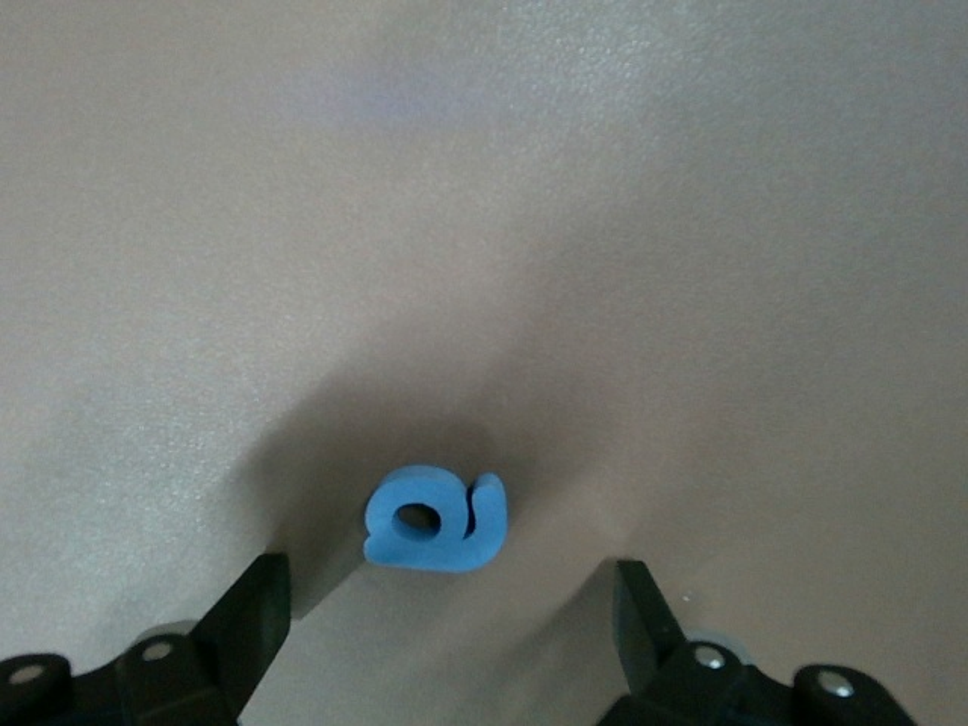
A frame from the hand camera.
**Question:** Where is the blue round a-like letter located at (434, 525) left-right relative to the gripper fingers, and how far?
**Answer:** 0.1 inches to the left, approximately.

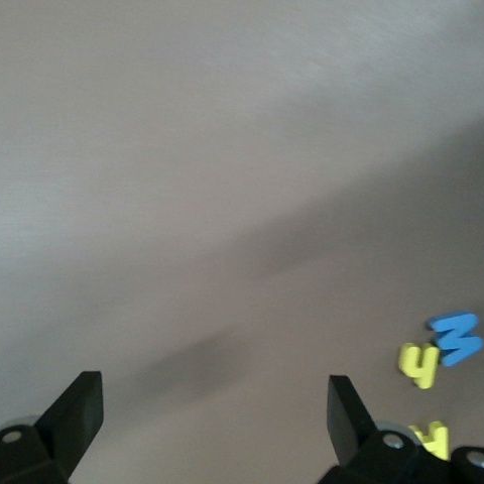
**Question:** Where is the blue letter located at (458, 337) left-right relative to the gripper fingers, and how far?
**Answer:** 6.6 inches to the right, approximately.

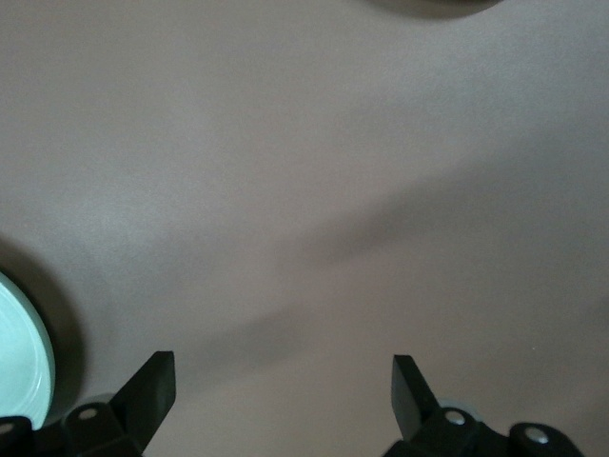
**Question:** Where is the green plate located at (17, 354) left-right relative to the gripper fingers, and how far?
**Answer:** 8.5 inches to the left, approximately.

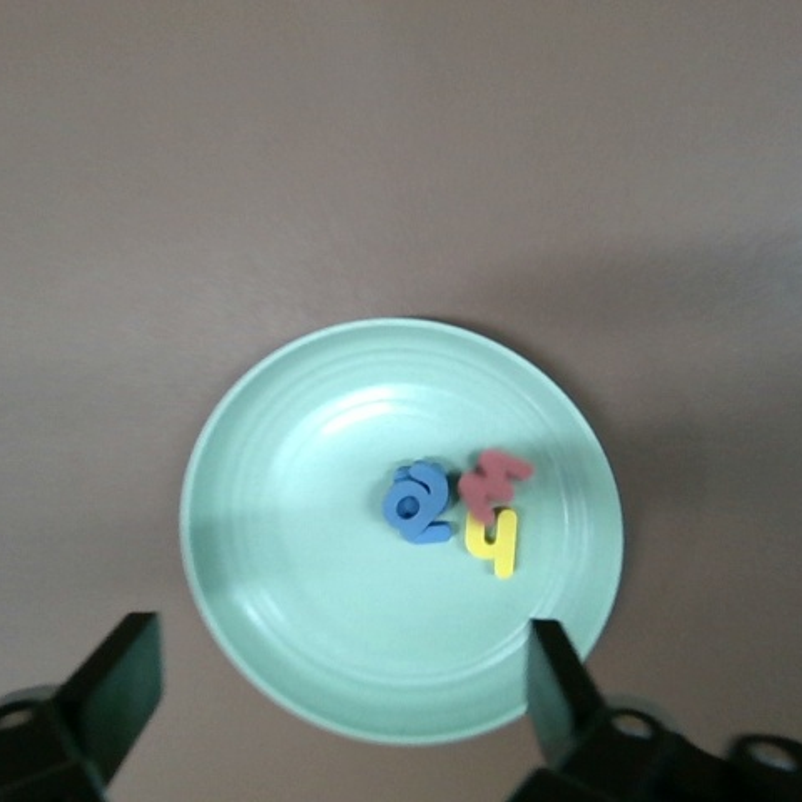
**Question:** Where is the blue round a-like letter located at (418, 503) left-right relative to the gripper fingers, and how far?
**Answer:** 1.0 inches to the right, approximately.

